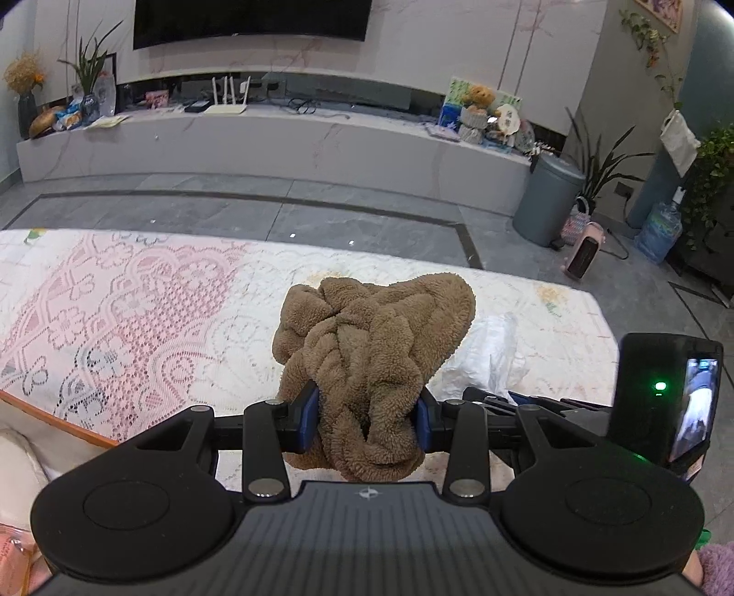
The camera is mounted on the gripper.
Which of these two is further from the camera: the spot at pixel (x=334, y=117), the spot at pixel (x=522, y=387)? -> spot at pixel (x=334, y=117)
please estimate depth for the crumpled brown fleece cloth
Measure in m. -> 0.12
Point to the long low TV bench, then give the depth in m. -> (x=275, y=138), 1.28m
